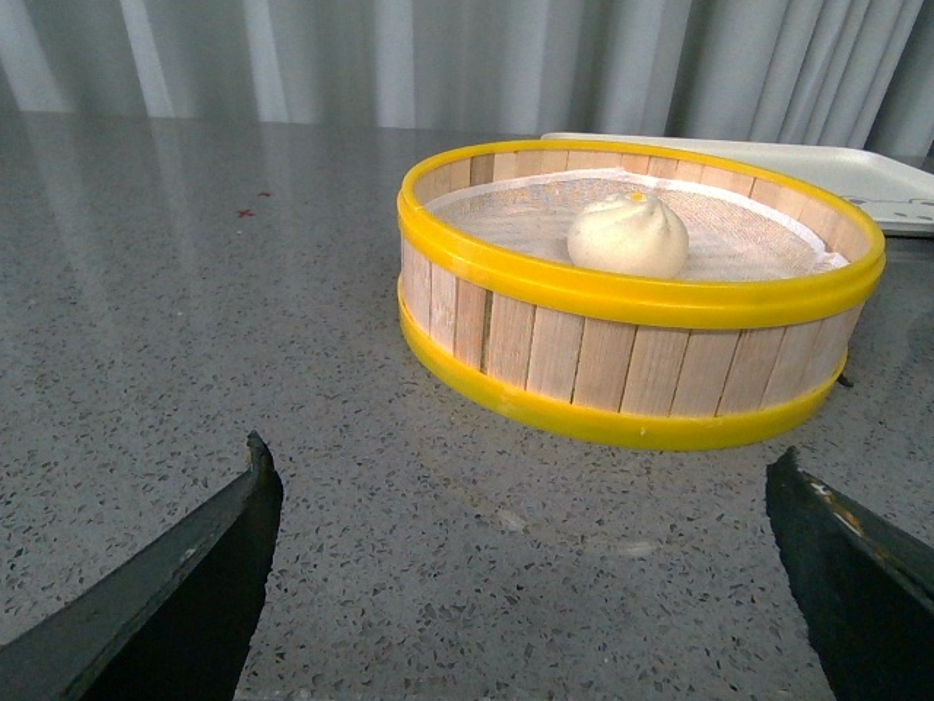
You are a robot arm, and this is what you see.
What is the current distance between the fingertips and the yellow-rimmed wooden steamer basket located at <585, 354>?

About 10.8 cm straight-line.

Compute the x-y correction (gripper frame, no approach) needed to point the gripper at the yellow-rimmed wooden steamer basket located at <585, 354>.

The gripper should go 3.2 cm to the right and 3.0 cm down.

